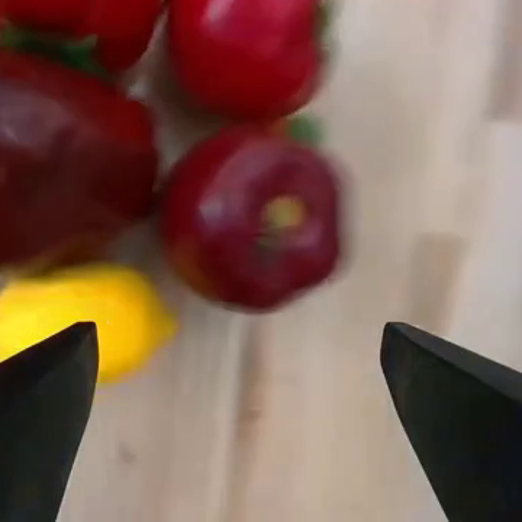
I want the one farther from the camera, the yellow lemon at (52, 300) or the dark red apple at (19, 152). The more distant is the yellow lemon.
is the smaller red apple at (253, 218) thinner than 5 inches across yes
What distance is the smaller red apple at (253, 218) from the camera at (inches)? Round it. Around 6 inches.
